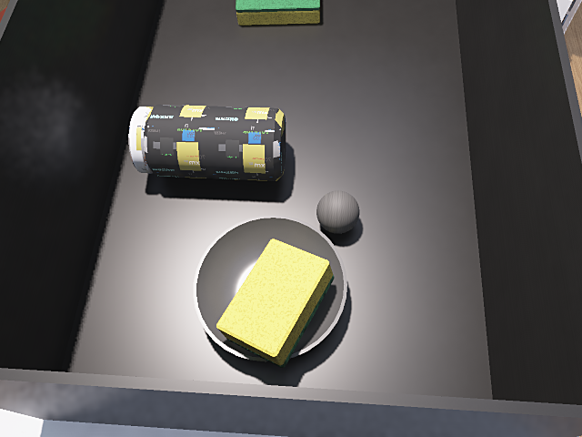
The estimated depth of the jar at 209,142 from the camera is 0.515 meters.
The real-world distance between the sponge at 276,302 and the ball at 337,211 is approximately 0.111 meters.
The picture puts the sponge at 276,302 at a depth of 0.449 meters.
Measured point to point, the surface at 103,243 and the jar at 209,142 are 0.154 meters apart.
